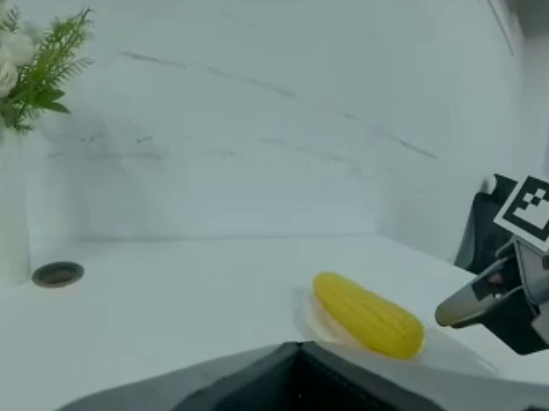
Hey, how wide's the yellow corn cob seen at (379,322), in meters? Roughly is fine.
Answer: About 0.05 m
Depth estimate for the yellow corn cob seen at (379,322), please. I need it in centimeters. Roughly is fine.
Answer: About 24 cm
